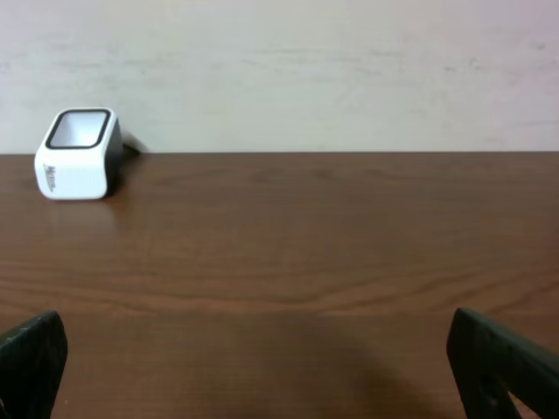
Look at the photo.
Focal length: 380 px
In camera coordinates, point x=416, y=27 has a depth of 539 mm.
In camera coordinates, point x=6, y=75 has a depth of 529 mm.
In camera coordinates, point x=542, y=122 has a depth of 624 mm.
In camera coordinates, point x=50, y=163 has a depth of 439 mm.
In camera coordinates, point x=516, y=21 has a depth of 545 mm.
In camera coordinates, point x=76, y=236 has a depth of 406 mm.
